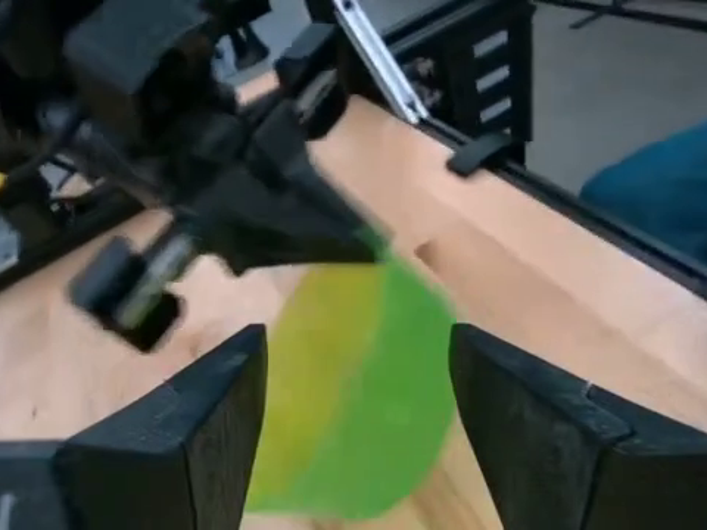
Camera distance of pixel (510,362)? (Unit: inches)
3.4 in
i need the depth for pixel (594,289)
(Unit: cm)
28.0 cm
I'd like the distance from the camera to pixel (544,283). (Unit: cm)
29.3 cm
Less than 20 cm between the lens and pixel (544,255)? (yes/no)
no
